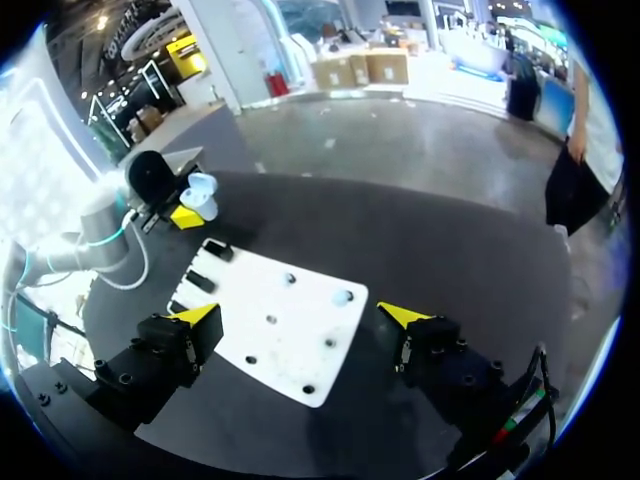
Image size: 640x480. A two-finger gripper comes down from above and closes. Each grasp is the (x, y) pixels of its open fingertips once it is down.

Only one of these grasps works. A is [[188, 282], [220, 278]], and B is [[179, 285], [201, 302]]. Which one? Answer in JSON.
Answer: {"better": "A", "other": "misses"}

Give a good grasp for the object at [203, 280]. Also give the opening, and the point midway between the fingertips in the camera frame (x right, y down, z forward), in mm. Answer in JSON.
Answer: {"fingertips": [[197, 294], [208, 272]], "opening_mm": 42, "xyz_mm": [-169, 81, 308]}

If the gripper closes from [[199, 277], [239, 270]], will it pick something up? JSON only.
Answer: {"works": false, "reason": "misses"}

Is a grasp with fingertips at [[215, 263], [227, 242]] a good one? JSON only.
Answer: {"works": true}

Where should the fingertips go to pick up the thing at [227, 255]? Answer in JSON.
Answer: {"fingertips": [[203, 257], [242, 249]]}

